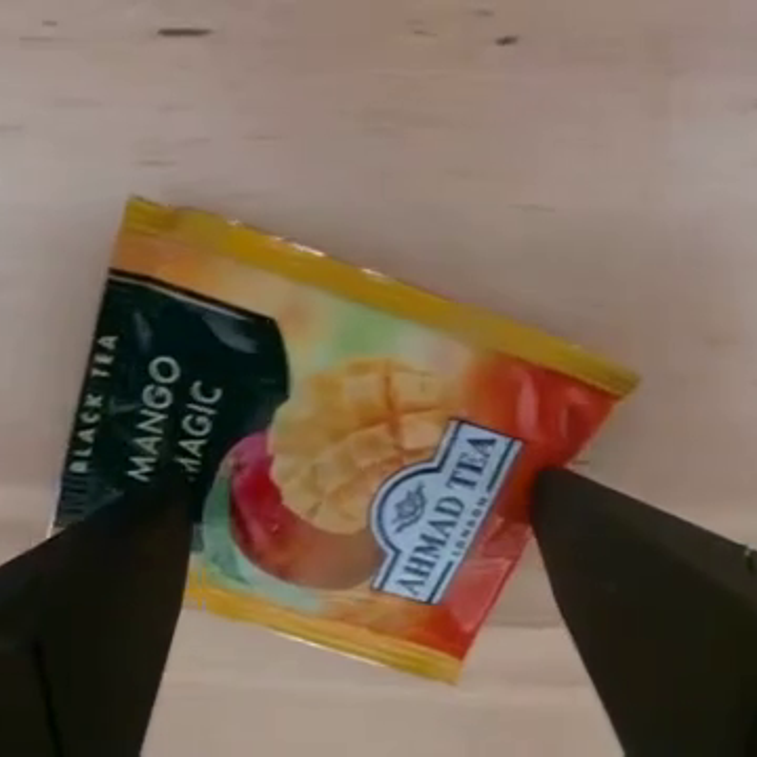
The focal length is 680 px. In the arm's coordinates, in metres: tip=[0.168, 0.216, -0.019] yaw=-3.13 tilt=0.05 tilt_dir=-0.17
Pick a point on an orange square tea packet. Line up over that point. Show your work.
Orange square tea packet: at (348, 406)
Spot straight below the gripper: (371, 503)
Error right in the picture ≈ -0.005 m
Error up in the picture ≈ 0.018 m
Picture right, in the arm's axes = (cos(yaw), sin(yaw)) = (cos(-3.13), sin(-3.13)) = (-1.000, -0.012)
Picture up, in the arm's axes = (-sin(yaw), cos(yaw)) = (0.012, -1.000)
Move = error right · picture right + error up · picture up = -0.005 · (-1.000, -0.012) + 0.018 · (0.012, -1.000) = (0.005, -0.018) m
Goal = tip + move = (0.168, 0.216) + (0.005, -0.018) = (0.173, 0.198) m
Distance to move = √(0.005² + (-0.018)²) = 0.019 m
Already lined up (within 0.02 m)? 0.019 < 0.02, so yes
